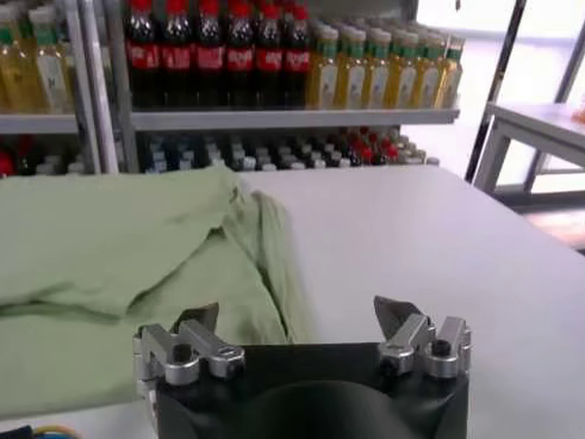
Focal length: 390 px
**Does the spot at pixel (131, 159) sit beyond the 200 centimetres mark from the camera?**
no

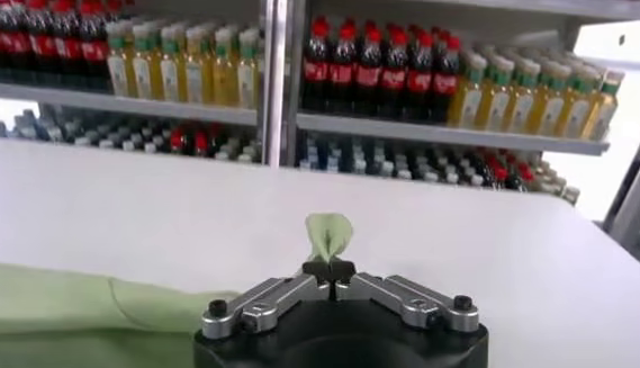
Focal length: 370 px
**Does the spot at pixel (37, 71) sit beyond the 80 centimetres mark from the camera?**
yes

